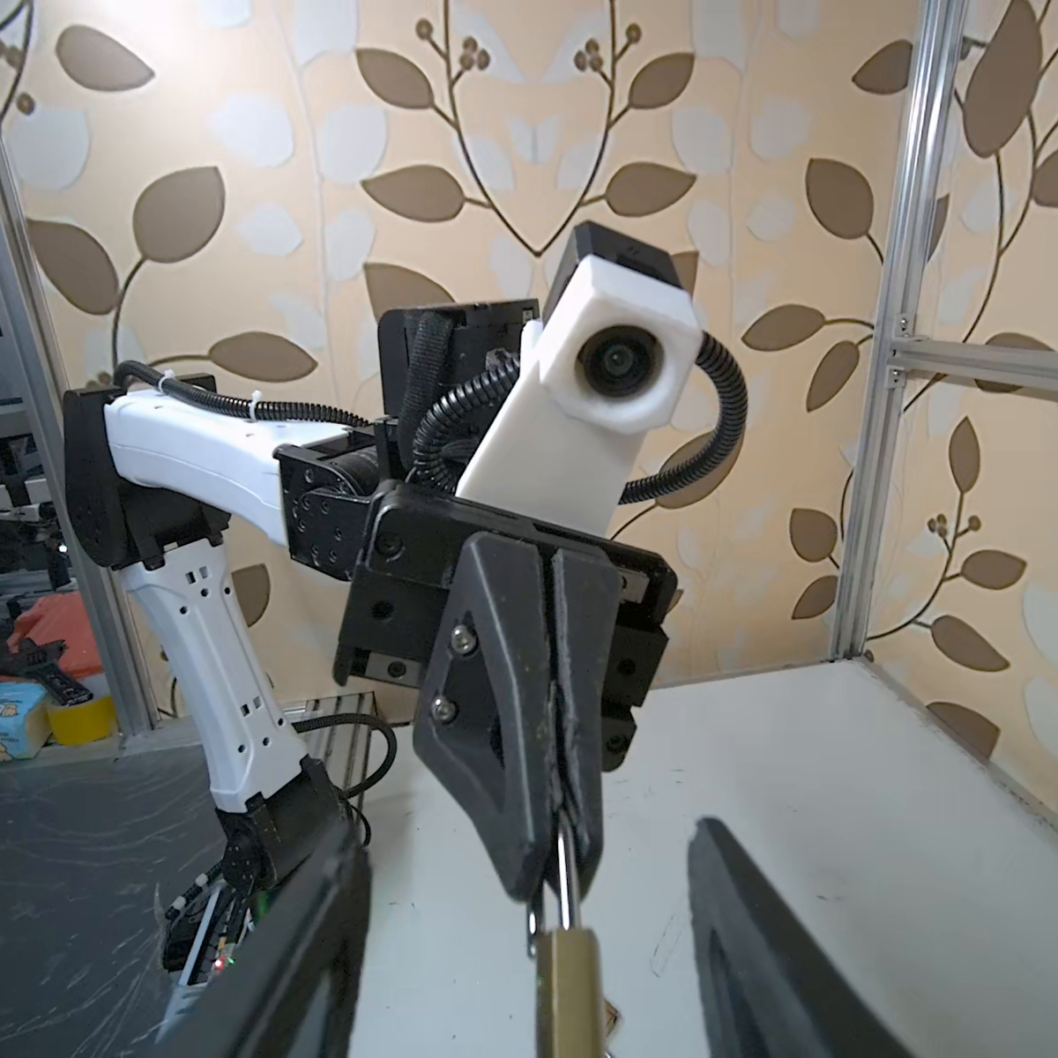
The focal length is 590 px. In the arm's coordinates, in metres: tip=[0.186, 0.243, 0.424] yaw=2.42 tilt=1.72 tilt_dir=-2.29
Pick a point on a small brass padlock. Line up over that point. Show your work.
Small brass padlock: pixel (569, 994)
Going straight down, the gripper lands at: (526, 937)
Error right in the picture ≈ 0.006 m
Error up in the picture ≈ -0.010 m
Picture right, in the arm's axes = (cos(yaw), sin(yaw)) = (cos(2.42), sin(2.42)) = (-0.751, 0.661)
Picture up, in the arm's axes = (-sin(yaw), cos(yaw)) = (-0.661, -0.751)
Move = error right · picture right + error up · picture up = 0.006 · (-0.751, 0.661) + (-0.010) · (-0.661, -0.751) = (0.002, 0.011) m
Target = tip + move = (0.186, 0.243) + (0.002, 0.011) = (0.188, 0.254) m
Distance to move = √(0.002² + 0.011²) = 0.011 m
Lined up before the move (within 0.02 m)? 0.011 < 0.02, so yes
